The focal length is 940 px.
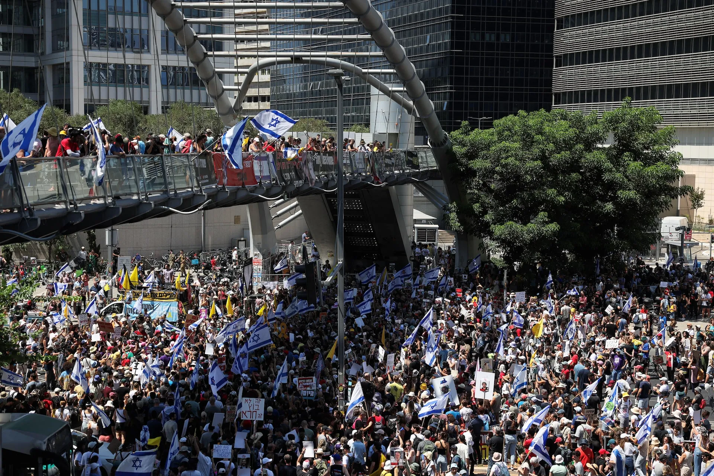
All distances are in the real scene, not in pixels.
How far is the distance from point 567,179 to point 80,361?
2360cm

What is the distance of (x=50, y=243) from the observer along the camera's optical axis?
4572 cm

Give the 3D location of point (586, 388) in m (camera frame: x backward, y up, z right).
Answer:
(-20.08, -3.22, 4.93)

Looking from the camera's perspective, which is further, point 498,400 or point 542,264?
point 542,264

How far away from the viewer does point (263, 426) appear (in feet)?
55.1

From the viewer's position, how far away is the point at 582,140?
39469mm

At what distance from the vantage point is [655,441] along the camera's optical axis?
1611 cm

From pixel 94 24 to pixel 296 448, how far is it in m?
55.5

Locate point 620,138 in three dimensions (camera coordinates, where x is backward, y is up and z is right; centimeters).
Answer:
(-3953, 420, 1115)

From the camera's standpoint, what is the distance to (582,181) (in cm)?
3944

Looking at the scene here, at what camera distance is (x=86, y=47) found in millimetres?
67938

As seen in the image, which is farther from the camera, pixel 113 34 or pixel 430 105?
pixel 113 34

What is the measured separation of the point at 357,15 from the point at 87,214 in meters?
20.1

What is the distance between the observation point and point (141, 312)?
86.6 ft

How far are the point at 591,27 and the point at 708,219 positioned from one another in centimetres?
1730

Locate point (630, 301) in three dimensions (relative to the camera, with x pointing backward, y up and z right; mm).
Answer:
(-30172, -2033, 8835)

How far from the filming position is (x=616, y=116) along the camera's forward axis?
130ft

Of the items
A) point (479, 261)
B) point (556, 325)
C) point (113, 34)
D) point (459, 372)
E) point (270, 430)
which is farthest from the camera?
point (113, 34)

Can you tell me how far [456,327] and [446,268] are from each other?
18061 millimetres

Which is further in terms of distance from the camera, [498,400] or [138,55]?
[138,55]

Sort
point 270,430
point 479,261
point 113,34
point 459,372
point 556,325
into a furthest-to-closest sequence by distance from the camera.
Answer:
1. point 113,34
2. point 479,261
3. point 556,325
4. point 459,372
5. point 270,430

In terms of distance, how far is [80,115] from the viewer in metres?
64.7

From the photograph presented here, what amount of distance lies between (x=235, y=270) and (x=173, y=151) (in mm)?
21038
